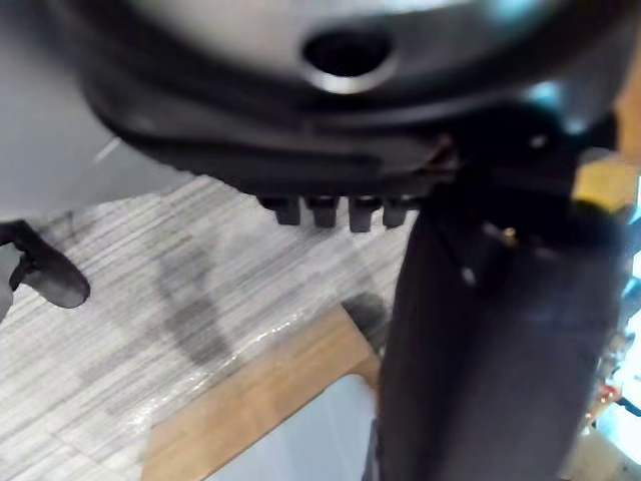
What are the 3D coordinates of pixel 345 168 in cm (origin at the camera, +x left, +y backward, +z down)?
(-0.2, -5.6, -1.7)

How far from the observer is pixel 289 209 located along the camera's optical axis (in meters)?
0.123

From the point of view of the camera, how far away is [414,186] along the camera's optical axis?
0.205 ft

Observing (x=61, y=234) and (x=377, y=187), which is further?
(x=61, y=234)

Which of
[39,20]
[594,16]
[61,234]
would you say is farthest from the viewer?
[61,234]

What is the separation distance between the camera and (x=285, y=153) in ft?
0.169

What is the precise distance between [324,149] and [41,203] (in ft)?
0.432

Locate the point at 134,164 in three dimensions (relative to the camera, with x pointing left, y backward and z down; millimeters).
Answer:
(76, -115, -36)

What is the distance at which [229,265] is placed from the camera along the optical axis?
627mm

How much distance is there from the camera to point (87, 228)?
20.35 inches

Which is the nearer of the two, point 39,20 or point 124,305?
point 39,20

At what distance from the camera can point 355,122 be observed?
4.5 cm

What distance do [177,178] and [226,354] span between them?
0.651 metres

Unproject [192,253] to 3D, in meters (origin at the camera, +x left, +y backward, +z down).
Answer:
(0.278, -0.591, -0.010)

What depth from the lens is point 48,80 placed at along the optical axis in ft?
0.239

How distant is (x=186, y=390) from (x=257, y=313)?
9.81 inches

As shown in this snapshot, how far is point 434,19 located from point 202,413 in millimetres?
789

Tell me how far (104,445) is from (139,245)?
0.500 meters

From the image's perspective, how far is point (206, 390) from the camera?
28.22 inches

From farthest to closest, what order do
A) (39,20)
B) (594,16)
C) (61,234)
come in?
(61,234) → (39,20) → (594,16)

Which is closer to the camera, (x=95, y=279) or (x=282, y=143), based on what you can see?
(x=282, y=143)

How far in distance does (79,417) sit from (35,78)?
2.715ft

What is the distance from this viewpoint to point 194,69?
0.041 m
